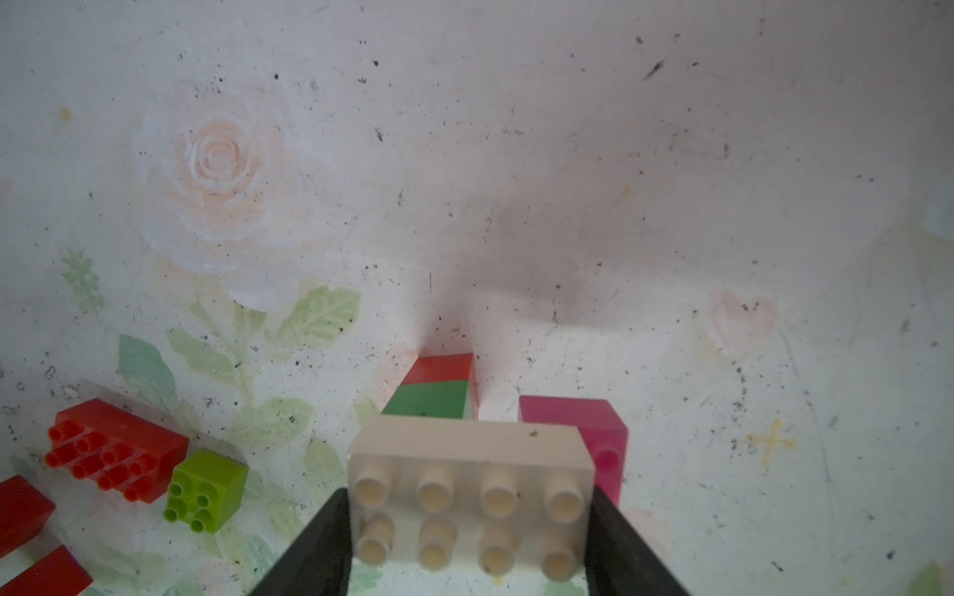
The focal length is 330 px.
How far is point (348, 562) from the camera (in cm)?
8.8
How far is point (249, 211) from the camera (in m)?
0.18
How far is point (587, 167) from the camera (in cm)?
16.6
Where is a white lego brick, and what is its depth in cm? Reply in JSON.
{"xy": [470, 494], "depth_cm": 8.1}
